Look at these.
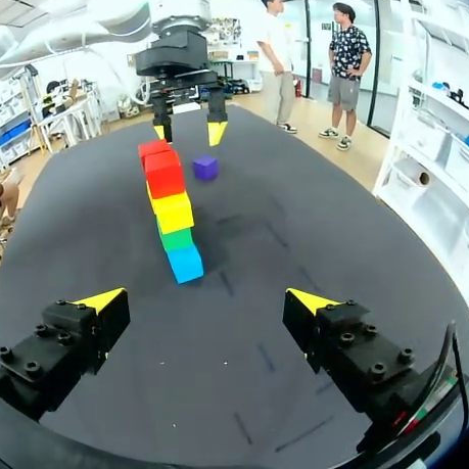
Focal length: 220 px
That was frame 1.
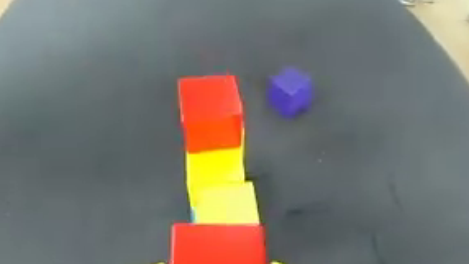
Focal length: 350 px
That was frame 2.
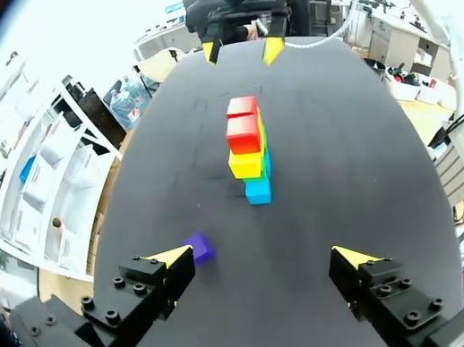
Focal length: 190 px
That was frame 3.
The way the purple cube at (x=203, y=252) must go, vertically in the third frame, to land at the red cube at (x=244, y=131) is up.
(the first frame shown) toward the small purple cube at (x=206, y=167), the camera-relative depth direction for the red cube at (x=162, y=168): farther
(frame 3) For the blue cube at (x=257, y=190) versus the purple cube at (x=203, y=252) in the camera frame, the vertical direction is up.
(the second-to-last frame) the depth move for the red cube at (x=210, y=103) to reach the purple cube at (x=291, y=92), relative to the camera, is farther
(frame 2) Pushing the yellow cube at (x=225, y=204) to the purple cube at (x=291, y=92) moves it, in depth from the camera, farther
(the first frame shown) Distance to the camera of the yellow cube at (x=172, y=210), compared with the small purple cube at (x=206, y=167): closer.
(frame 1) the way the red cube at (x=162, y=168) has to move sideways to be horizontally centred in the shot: right.
